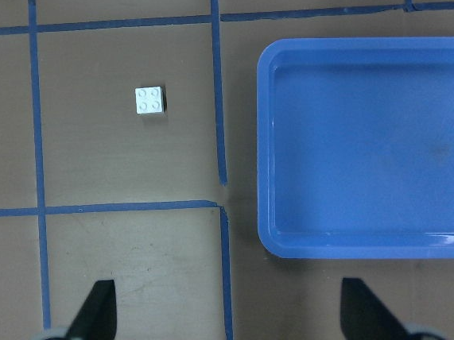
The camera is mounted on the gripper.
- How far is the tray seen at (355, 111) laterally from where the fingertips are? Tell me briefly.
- Just about 18 cm to the right.
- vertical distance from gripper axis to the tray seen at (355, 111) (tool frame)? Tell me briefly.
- About 7 cm up.
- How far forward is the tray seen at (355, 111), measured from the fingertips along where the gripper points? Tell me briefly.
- Something like 32 cm.
